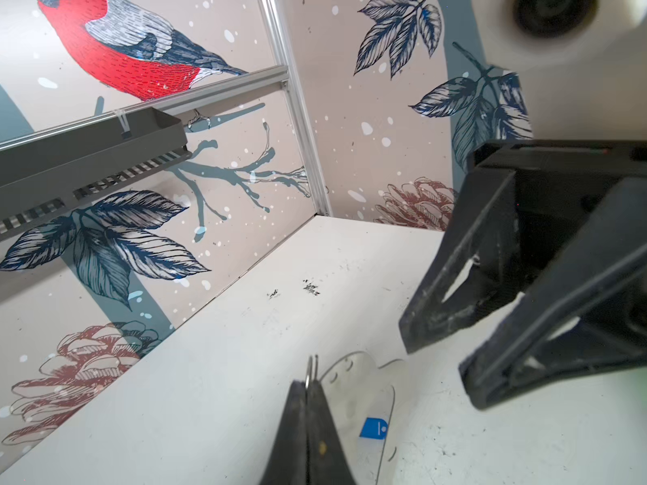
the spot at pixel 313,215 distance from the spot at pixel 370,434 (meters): 0.693
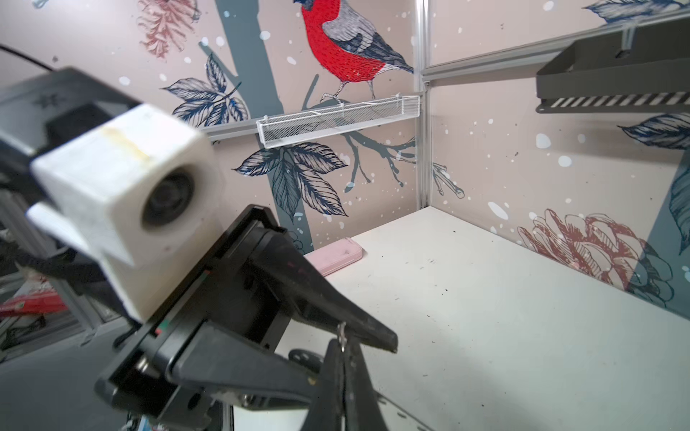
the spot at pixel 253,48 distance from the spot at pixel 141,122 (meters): 0.651
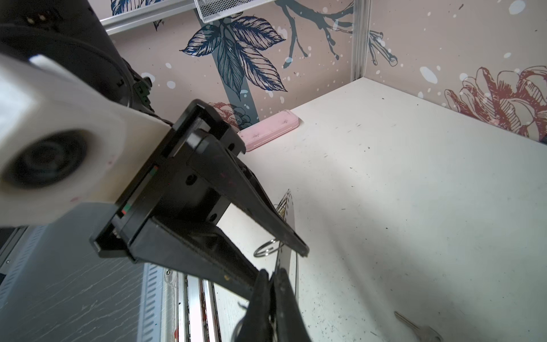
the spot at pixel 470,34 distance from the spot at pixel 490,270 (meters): 0.507
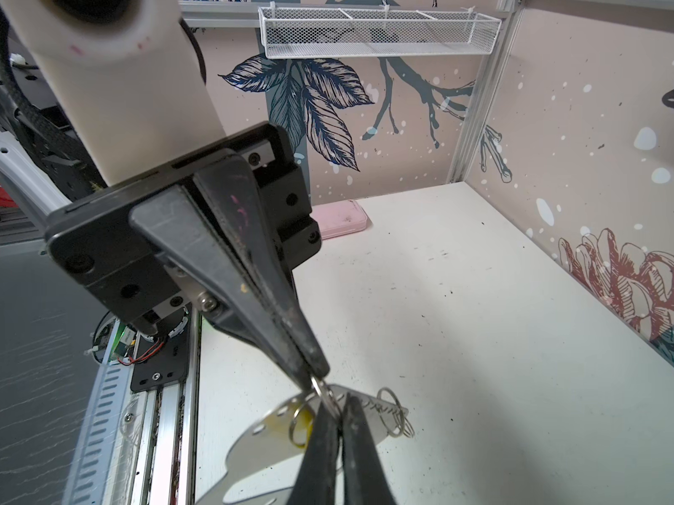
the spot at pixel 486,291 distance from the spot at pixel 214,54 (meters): 0.662
